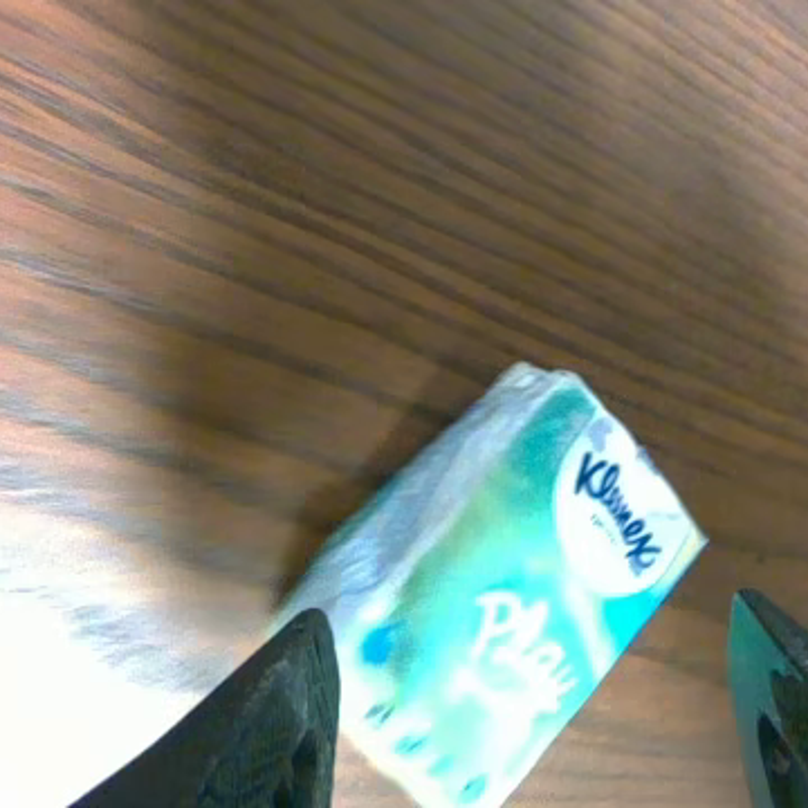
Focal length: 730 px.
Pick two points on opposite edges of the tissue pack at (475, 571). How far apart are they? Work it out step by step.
Physical size ≈ 5.6 cm
Edges: (386, 482), (593, 690)
Size in pixels = sqrt((593 - 386)^2 + (690 - 482)^2) = 293 px
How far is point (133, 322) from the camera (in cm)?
12.9
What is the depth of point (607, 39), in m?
0.172
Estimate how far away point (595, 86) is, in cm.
17.1
